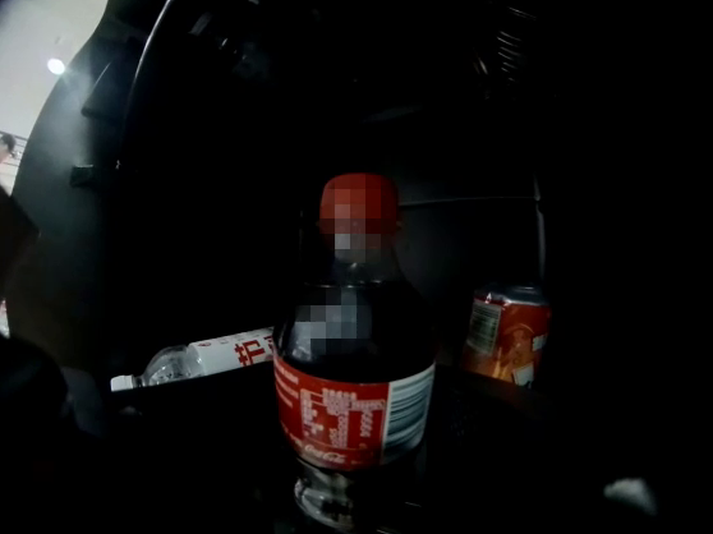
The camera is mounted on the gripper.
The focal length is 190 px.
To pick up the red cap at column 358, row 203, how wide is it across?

Close to 2.7 centimeters.

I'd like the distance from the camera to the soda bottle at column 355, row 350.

Around 5.2 centimeters.

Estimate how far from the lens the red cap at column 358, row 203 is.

6.3 centimeters, roughly.

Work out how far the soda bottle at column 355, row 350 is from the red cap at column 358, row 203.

About 4.6 centimeters, straight-line.

